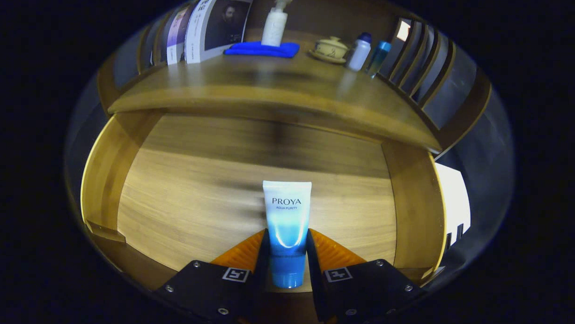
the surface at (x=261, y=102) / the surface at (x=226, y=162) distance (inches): 5.0
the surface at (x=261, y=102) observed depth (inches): 4.5
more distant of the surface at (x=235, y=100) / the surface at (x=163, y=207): surface at (x=163, y=207)
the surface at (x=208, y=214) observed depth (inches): 6.6
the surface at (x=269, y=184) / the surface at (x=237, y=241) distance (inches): 4.3
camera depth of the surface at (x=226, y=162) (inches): 8.2
